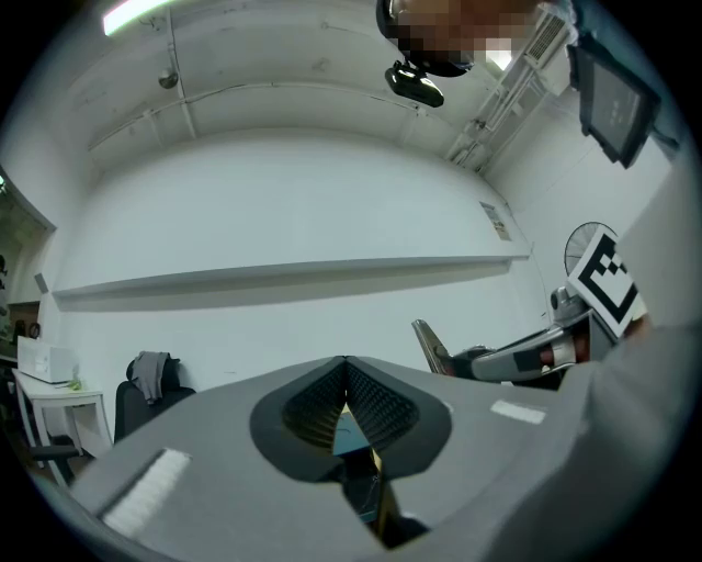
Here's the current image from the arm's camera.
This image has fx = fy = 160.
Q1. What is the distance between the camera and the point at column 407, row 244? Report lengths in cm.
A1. 104.4 centimeters

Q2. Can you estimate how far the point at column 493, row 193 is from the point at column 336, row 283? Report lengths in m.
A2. 3.128 meters

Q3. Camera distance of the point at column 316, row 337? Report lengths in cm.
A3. 85.7 centimeters

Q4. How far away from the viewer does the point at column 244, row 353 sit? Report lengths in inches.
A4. 28.7 inches

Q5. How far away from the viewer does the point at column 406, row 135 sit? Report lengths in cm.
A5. 161.1 centimeters

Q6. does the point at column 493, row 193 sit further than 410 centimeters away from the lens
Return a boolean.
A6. False

